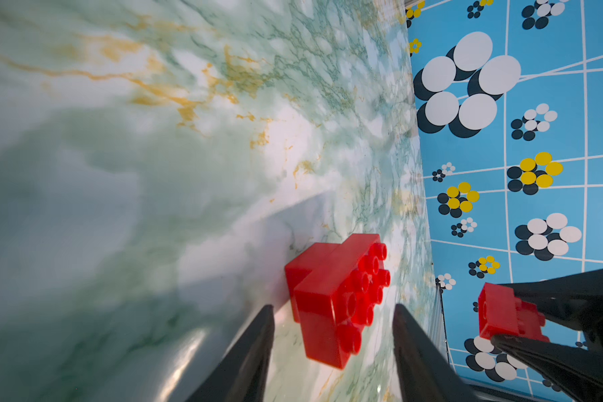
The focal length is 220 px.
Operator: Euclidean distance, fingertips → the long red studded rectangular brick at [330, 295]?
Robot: 1.2 cm
